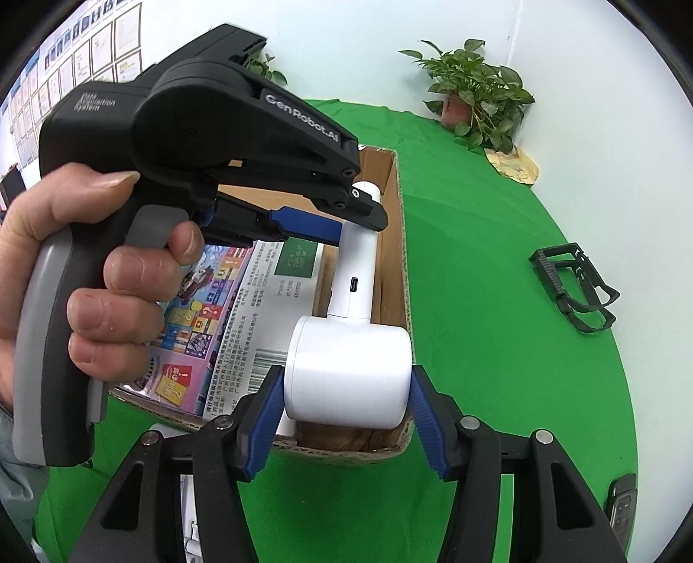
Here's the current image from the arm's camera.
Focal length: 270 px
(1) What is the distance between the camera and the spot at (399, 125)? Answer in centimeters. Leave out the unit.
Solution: 68.2
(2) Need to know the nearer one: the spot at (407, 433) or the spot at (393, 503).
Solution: spot at (407, 433)
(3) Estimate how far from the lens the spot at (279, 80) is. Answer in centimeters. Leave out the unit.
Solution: 78.2
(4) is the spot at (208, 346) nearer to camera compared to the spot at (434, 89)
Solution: Yes
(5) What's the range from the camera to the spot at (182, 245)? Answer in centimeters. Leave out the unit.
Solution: 8.2
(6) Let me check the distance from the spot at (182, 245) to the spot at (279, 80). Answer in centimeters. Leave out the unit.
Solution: 114.5
